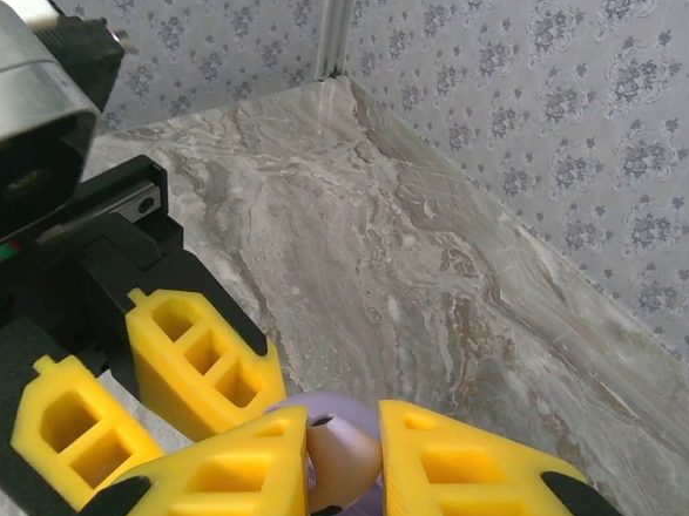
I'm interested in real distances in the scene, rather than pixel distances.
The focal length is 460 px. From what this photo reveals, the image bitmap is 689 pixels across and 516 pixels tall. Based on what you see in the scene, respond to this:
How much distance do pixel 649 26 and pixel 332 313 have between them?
1.463 ft

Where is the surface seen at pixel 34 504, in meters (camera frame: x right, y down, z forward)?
(-0.064, 0.051, 0.093)

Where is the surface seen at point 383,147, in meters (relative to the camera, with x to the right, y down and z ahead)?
(0.061, -0.176, 0.724)

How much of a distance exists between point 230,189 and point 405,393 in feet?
1.131

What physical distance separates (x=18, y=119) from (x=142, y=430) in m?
0.074

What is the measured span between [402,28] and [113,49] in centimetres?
72.8

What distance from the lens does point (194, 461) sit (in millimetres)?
70

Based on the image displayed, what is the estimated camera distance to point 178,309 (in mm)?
124

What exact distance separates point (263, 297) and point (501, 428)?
0.930ft

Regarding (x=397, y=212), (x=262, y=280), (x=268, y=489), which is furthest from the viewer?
(x=397, y=212)

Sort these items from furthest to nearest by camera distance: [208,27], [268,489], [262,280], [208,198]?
[208,27] > [208,198] > [262,280] > [268,489]

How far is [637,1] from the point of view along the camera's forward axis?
0.466 metres

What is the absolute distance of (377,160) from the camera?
70.2cm

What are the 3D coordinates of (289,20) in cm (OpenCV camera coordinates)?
(-9.4, -40.5, 77.0)

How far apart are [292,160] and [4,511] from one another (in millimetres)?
503

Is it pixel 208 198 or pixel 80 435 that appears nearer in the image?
pixel 80 435

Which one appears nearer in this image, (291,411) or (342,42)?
(291,411)

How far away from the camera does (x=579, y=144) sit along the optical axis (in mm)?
569

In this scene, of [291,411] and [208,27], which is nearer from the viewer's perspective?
[291,411]

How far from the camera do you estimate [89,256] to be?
4.64 inches

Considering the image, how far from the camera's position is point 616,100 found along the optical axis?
51.7 centimetres

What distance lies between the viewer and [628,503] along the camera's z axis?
0.435 metres

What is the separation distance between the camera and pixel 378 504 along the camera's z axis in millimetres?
109
